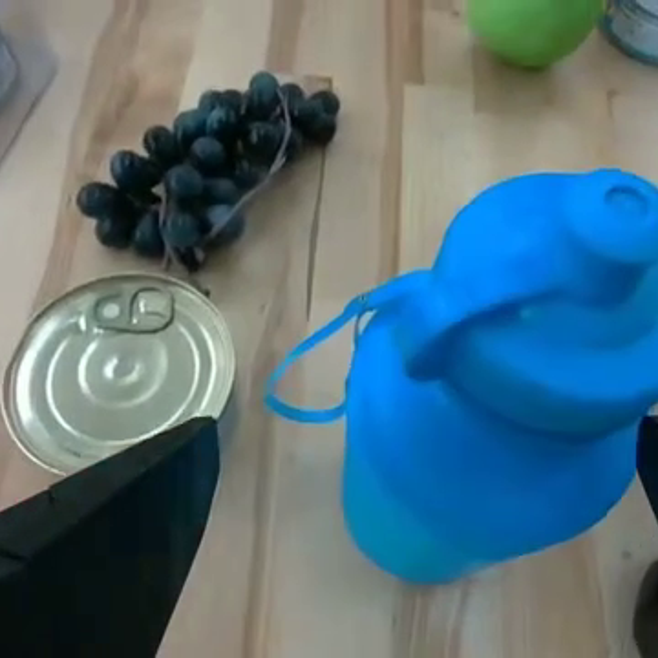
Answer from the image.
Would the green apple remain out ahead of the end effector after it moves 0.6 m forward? Nope
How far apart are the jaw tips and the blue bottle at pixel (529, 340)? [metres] 0.027
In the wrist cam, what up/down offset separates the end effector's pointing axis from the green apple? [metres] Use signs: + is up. 0.105
